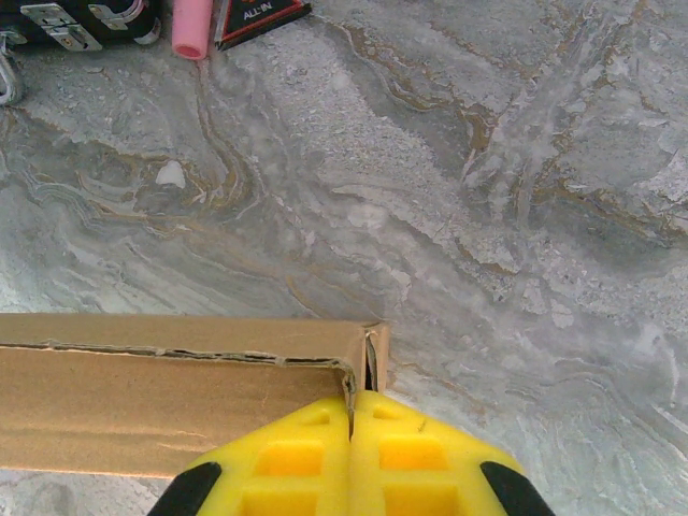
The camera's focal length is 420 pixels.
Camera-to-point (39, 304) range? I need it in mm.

275 millimetres.

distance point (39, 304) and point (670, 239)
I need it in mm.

390 millimetres.

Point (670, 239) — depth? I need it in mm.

234 millimetres.

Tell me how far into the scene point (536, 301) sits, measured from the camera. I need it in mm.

238 millimetres.

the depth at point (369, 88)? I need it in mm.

270 millimetres.

